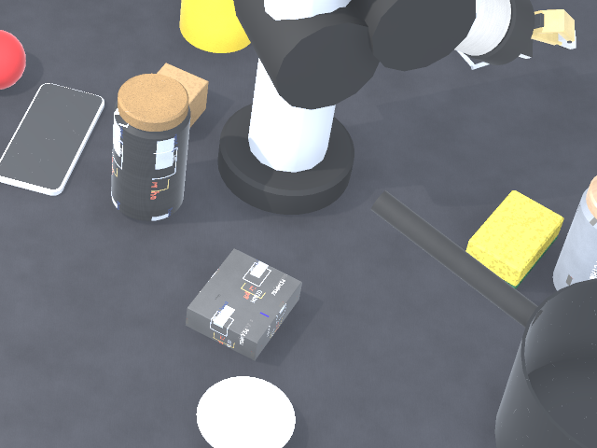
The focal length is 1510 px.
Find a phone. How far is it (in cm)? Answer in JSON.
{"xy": [50, 139], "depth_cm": 150.9}
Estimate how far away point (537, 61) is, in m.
1.688
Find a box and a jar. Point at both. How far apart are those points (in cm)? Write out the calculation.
Box: at (243, 304), depth ~ 137.4 cm
Jar: at (150, 147), depth ~ 138.0 cm
Gap across the image ~ 16.7 cm
Depth gap = 138.0 - 137.4 = 0.6 cm
Total distance = sqrt(gap across the image**2 + depth gap**2) = sqrt(16.7**2 + 0.6**2) = 16.7 cm
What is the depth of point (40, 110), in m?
1.534
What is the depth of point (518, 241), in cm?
146.0
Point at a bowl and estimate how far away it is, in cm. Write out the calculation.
Pixel: (245, 414)
Opposite edges: (197, 412), (294, 412)
Apparent size = 294 - 197 = 97 px
Actual size ~ 8.4 cm
Depth = focal length * actual size / apparent size = 1510 * 8.4 / 97 = 130.8 cm
